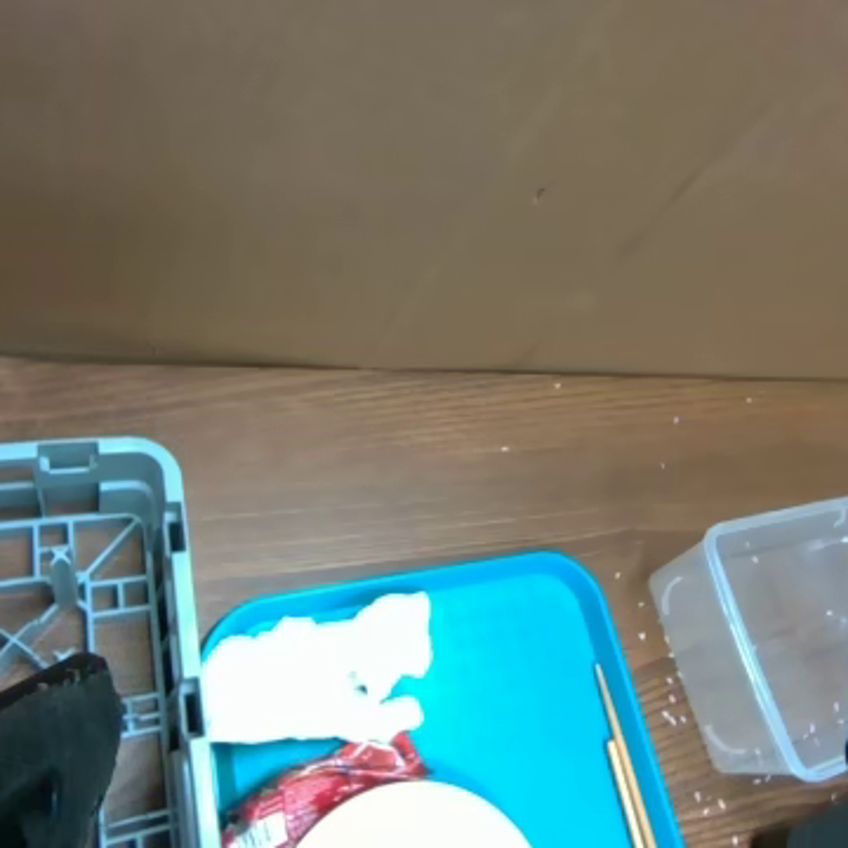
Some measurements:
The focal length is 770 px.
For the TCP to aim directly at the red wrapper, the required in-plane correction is 11 cm left and 33 cm down.
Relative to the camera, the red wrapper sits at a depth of 45 cm.
